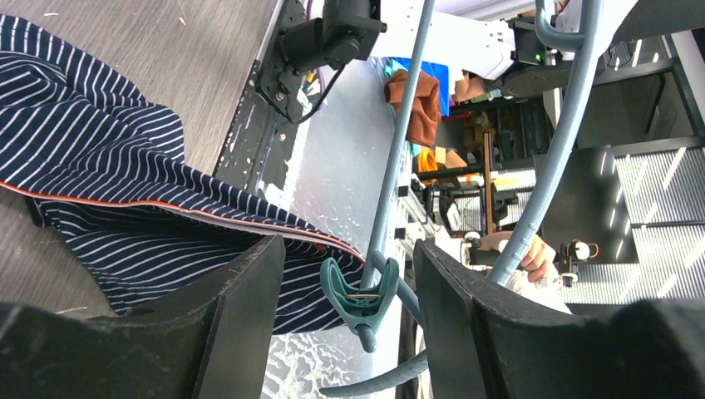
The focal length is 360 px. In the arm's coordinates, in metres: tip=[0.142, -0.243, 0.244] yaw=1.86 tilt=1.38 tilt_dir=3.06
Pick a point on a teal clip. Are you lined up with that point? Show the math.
Teal clip: pixel (361, 305)
Going straight down, the gripper lands at: (63, 270)
Gap right in the image ≈ 0.009 m
Gap up in the image ≈ -0.025 m
Image right, in the arm's axes = (cos(yaw), sin(yaw)) = (cos(1.86), sin(1.86)) = (-0.285, 0.958)
Image up, in the arm's axes = (-sin(yaw), cos(yaw)) = (-0.958, -0.285)
Move = gap right · image right + gap up · image up = 0.009 · (-0.285, 0.958) + (-0.025) · (-0.958, -0.285) = (0.021, 0.016) m
Target = tip + move = (0.142, -0.243) + (0.021, 0.016) = (0.163, -0.227) m
Length of the move = √(0.021² + 0.016²) = 0.026 m
Lined up (within 0.02 m)? 0.026 ≥ 0.02, so no
